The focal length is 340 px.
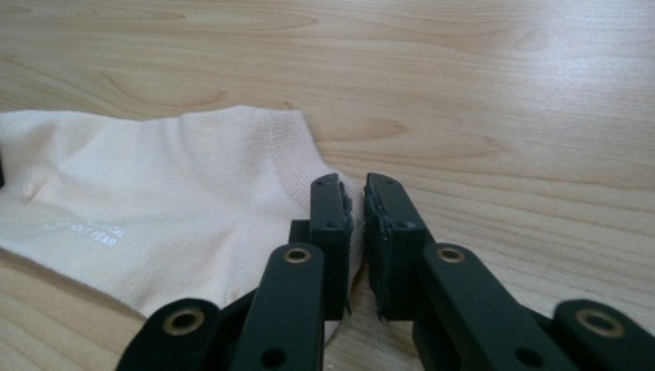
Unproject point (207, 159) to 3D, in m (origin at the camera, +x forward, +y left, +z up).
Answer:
(0.123, 0.044, 0.010)

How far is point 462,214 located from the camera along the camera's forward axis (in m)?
0.11

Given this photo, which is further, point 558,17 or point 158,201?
point 558,17

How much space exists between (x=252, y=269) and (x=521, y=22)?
153mm

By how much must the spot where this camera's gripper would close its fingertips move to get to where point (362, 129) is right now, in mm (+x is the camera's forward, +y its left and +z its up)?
(23, -6, 31)

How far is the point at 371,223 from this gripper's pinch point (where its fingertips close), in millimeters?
26

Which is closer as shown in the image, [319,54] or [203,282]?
[203,282]

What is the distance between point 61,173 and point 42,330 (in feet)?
0.21

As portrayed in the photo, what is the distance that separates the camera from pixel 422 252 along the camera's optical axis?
0.07 meters

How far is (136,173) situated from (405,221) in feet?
0.37

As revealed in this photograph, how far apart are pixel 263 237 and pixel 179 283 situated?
27 millimetres

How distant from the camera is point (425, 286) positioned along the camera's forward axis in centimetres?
6.8

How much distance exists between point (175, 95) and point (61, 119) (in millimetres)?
52

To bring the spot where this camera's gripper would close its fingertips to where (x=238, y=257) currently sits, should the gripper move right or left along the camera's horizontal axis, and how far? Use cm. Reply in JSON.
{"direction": "left", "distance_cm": 3.4}

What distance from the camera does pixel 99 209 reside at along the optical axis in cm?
13.0

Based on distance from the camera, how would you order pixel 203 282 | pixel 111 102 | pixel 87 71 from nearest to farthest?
pixel 203 282
pixel 111 102
pixel 87 71

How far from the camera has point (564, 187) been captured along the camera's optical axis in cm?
10.4

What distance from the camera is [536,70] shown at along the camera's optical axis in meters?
0.13

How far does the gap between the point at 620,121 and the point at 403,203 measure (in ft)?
0.29

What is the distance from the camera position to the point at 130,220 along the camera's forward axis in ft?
0.39

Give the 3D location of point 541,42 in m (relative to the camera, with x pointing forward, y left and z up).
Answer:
(0.138, -0.089, 0.060)

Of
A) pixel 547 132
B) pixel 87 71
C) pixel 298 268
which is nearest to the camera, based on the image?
pixel 298 268

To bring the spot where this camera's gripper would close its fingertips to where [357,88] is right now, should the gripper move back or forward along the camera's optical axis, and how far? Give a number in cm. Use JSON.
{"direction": "forward", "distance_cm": 3.5}

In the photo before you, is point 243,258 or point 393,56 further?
point 393,56

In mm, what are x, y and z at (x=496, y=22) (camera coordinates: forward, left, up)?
(150, -77, 74)

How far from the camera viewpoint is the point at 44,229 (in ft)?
0.42

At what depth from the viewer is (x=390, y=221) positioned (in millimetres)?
76
